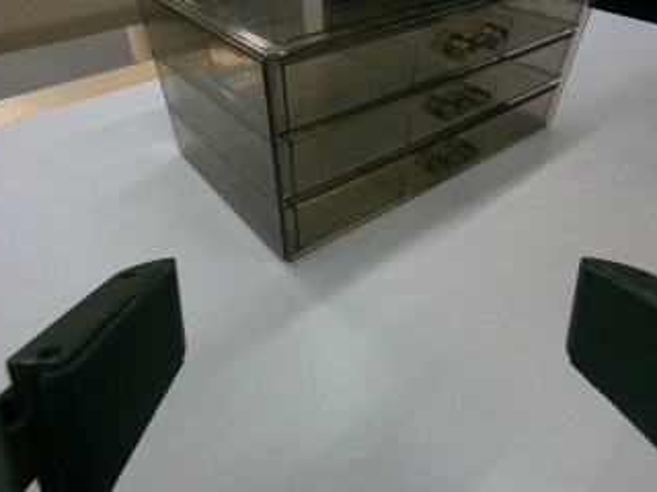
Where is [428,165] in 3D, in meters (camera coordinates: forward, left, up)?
(0.256, -0.058, 0.047)

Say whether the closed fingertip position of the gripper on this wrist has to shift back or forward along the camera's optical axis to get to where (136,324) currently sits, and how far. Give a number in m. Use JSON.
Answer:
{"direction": "back", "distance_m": 0.039}

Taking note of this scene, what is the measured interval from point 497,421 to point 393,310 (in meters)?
0.064

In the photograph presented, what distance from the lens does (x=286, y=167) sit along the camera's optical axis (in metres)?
0.193

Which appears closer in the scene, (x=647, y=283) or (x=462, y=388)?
(x=647, y=283)

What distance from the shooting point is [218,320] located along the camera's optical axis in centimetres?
20.5

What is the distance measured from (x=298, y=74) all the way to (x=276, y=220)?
2.75 inches

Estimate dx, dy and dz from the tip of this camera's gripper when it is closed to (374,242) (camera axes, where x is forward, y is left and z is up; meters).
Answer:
(0.128, -0.012, 0.009)

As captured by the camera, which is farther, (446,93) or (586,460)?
(446,93)

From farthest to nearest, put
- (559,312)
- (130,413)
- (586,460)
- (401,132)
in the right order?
(401,132) > (559,312) > (586,460) > (130,413)

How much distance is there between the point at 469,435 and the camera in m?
0.166

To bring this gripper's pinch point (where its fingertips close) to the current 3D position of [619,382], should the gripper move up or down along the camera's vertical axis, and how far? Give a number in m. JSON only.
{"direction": "down", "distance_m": 0.017}

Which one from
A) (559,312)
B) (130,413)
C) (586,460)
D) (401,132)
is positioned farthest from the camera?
(401,132)

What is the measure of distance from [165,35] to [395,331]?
7.27 inches

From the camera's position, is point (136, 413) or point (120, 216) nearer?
point (136, 413)

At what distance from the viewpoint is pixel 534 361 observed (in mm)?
188

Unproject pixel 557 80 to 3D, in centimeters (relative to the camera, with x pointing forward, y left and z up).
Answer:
(29.8, -15.6, 11.3)

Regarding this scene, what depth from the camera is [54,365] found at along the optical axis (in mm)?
57

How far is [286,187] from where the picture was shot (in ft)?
0.657

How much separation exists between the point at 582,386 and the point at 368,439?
0.092 meters

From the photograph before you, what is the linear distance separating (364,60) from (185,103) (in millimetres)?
111

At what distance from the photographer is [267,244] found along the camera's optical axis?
23.7cm

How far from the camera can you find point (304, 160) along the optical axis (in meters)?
0.199

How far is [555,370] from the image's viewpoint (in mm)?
185

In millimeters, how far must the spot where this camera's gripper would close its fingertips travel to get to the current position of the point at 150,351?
57

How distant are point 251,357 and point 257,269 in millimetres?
51

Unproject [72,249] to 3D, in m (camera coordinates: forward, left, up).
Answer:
(0.241, 0.136, -0.002)
